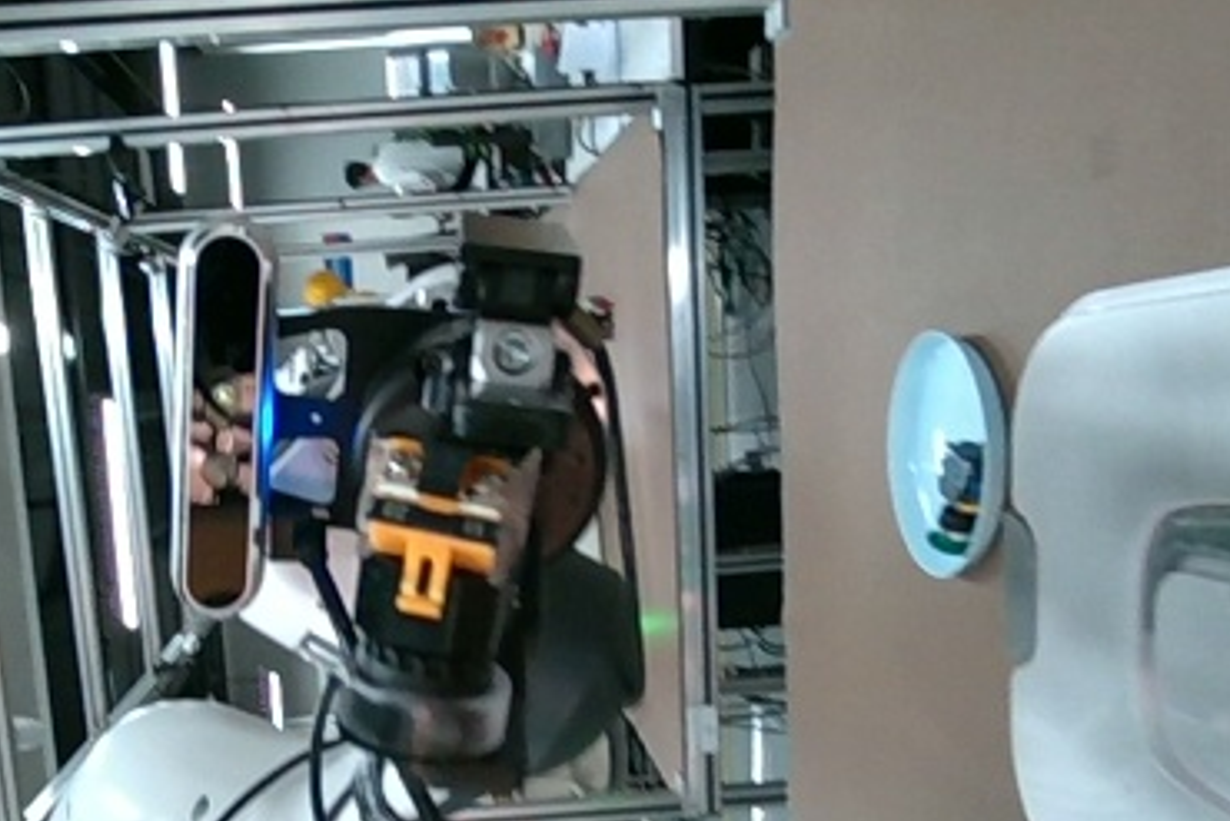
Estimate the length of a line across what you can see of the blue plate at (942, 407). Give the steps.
True size ≈ 17.8 cm
Edges: (947, 334), (947, 576)
Size in the image = 576 − 334 = 242 px
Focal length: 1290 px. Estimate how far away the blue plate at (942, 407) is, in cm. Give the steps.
Distance from the camera = focal length × true size ÷ size in the image = 1290 × 17.8 ÷ 242 = 94.9 cm
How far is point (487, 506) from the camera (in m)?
0.393
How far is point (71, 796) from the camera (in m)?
0.725
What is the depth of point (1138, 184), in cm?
70.6
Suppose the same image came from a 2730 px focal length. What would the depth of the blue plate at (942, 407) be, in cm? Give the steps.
Distance from the camera = focal length × true size ÷ size in the image = 2730 × 17.8 ÷ 242 = 200.8 cm
